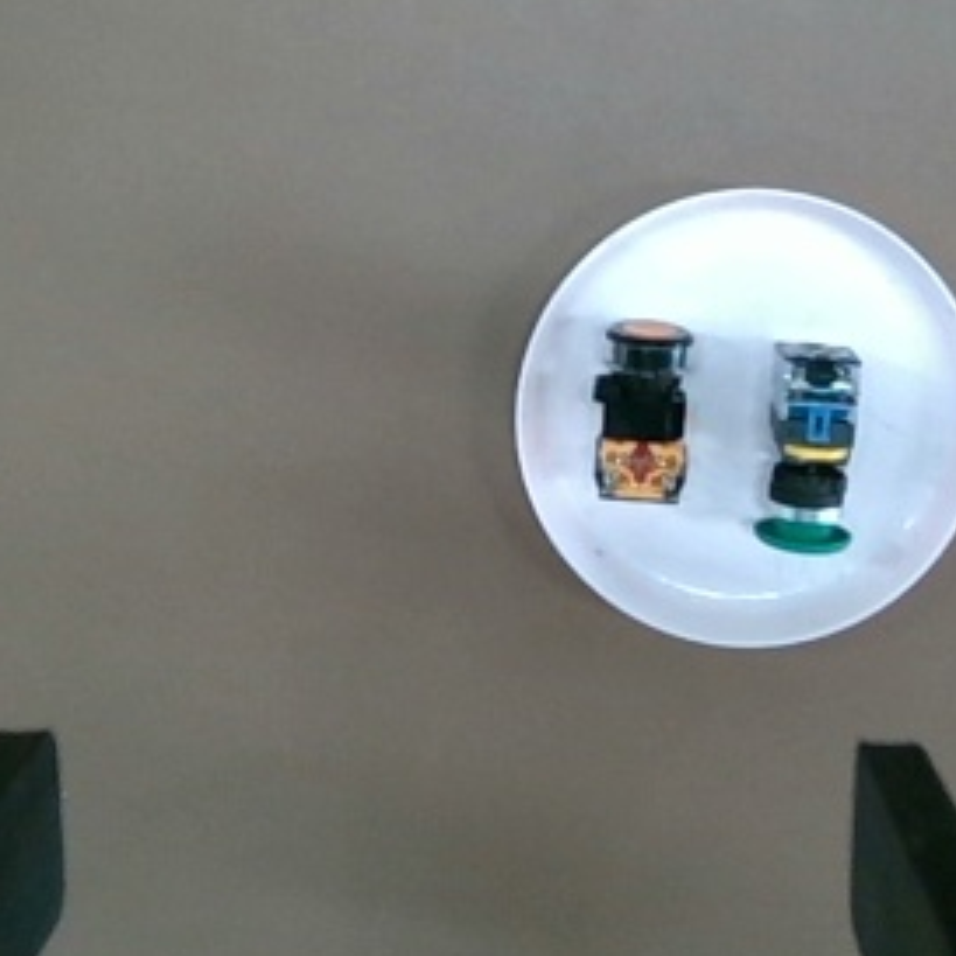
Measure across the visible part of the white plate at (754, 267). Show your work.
Physical span ≈ 18.5 cm
Edge pixels: (751, 190), (751, 646)
Span in pixels = 646 − 190 = 456 px
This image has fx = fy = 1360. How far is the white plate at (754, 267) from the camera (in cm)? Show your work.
Distance from the camera = focal length × physical span / span in pixels = 1360 × 18.5 / 456 = 55.2 cm
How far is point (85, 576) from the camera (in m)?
0.579
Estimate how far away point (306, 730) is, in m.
0.583
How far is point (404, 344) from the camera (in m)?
0.559
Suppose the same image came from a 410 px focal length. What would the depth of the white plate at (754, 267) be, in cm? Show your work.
Distance from the camera = focal length × physical span / span in pixels = 410 × 18.5 / 456 = 16.6 cm
